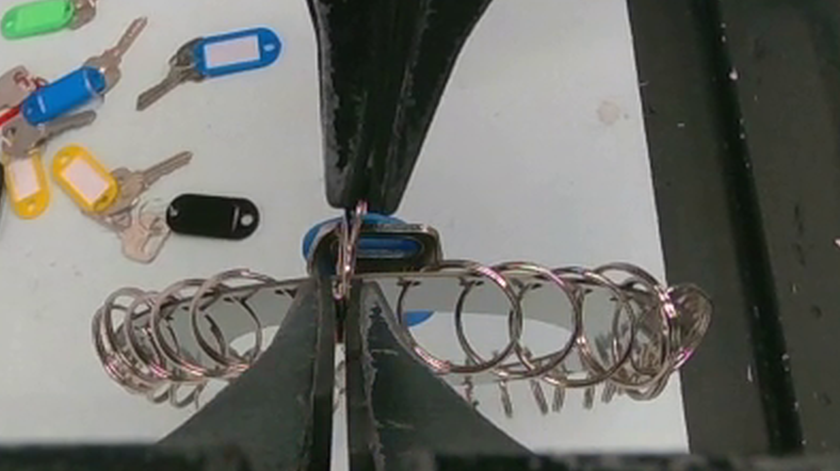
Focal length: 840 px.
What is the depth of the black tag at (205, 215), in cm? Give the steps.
True size ≈ 4.7 cm
Opposite edges: (167, 212), (258, 221)
Size in pixels = √((258 − 167)² + (221 − 212)²) = 91 px
Depth = focal length × true size / size in pixels = 840 × 4.7 / 91 = 43.4 cm
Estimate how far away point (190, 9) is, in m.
0.472
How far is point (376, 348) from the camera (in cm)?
10.8
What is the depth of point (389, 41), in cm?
11.3
